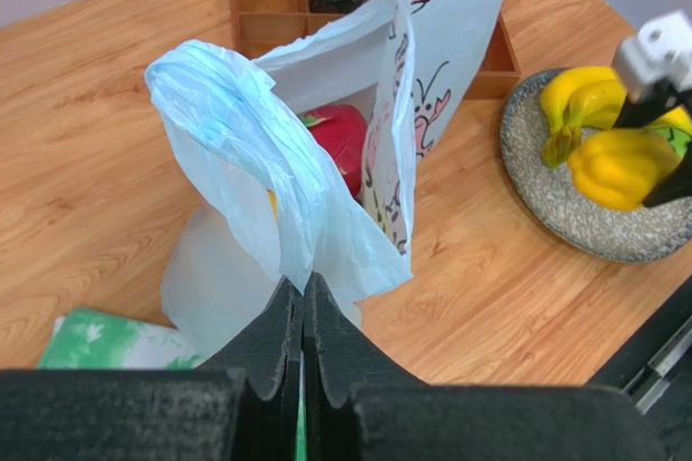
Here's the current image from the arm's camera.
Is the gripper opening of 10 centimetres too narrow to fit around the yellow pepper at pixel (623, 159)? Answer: No.
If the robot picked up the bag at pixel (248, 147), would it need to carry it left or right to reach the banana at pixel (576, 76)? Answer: right
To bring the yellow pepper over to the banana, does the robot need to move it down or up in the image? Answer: up
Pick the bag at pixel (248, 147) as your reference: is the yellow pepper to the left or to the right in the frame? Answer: right
